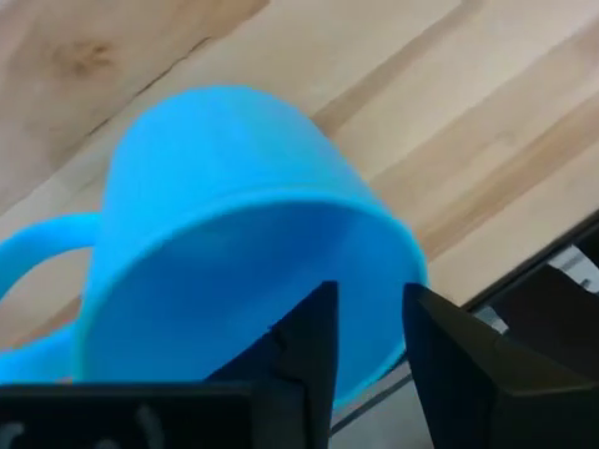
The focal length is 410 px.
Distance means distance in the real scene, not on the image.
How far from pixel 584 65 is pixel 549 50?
28 millimetres

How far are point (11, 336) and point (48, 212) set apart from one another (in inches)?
2.96

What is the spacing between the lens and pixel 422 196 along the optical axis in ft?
0.728

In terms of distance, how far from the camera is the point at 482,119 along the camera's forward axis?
0.661 ft

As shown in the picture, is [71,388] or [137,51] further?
[137,51]

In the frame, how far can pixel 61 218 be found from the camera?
16.5cm

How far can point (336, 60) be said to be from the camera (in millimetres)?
165

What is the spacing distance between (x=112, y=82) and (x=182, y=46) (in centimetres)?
2.8

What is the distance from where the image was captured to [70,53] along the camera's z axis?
0.142 metres

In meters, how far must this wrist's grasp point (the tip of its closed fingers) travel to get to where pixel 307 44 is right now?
0.105

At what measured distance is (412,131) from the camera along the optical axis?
19.5 cm

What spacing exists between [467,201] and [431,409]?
0.582ft

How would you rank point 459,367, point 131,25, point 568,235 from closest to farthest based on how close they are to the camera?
1. point 459,367
2. point 131,25
3. point 568,235

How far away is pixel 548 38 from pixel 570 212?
0.447 feet

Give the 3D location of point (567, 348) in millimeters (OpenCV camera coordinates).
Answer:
(422, 196, 596)

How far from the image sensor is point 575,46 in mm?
190

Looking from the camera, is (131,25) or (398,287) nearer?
(398,287)

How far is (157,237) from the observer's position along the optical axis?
7.5 centimetres

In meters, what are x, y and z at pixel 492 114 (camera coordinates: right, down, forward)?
(0.100, -0.057, 0.201)

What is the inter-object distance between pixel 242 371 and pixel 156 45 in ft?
0.417

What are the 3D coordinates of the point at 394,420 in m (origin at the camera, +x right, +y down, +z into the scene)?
(0.441, 0.907, 1.814)

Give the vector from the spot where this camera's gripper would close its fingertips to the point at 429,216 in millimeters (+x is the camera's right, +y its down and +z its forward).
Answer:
(57, -25, 125)

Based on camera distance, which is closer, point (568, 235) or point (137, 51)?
point (137, 51)

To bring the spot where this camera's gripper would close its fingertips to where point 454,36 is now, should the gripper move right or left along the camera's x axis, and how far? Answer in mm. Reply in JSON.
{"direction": "right", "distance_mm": 48}

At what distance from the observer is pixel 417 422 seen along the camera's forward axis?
1.793 m

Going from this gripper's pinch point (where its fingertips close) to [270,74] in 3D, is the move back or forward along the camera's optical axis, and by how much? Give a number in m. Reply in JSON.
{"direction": "forward", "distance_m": 0.054}

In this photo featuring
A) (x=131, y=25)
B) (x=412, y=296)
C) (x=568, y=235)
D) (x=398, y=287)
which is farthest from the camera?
(x=568, y=235)
